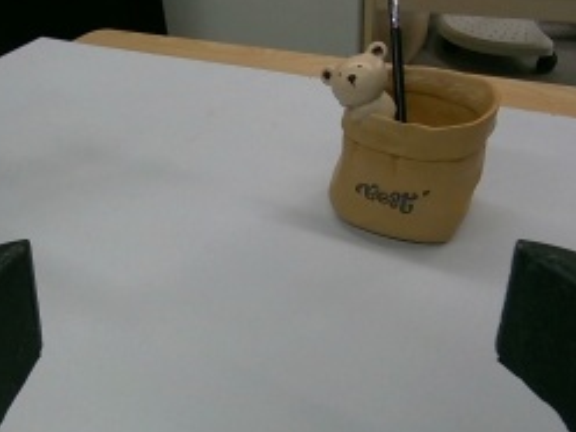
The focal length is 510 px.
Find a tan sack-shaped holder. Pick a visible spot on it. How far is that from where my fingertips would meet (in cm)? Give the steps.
Where the fingertips would meet: at (261, 256), depth ~ 11.2 cm
Tan sack-shaped holder: at (409, 168), depth ~ 25.6 cm
Forward = object depth - fingertip depth = 25.6 - 11.2 = 14.4 cm
Right of the fingertips ~ 8.7 cm
Down from the fingertips ~ -3.6 cm
Total distance = sqrt(forward**2 + right**2 + down**2) = sqrt(14.4**2 + 8.7**2 + (-3.6)**2) = 17.2 cm
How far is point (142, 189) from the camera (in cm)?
36.9
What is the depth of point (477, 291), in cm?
25.6
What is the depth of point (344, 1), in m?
1.462
